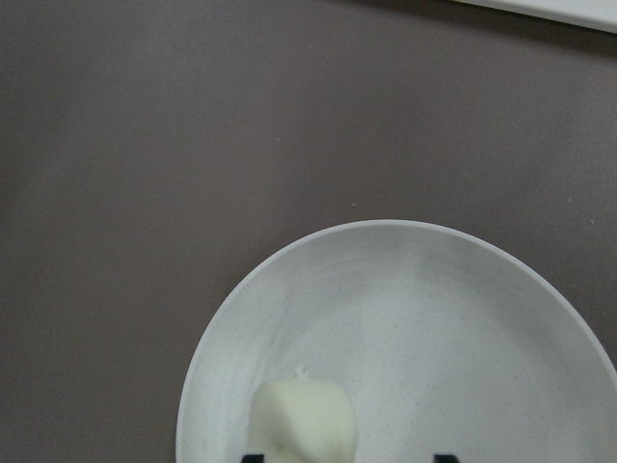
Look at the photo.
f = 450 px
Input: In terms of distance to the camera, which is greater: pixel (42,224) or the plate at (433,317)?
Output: Pixel (42,224)
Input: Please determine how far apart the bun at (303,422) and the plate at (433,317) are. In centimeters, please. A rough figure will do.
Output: 8 cm
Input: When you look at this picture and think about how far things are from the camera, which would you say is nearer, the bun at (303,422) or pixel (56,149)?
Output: The bun at (303,422)
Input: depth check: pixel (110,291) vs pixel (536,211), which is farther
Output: Pixel (110,291)
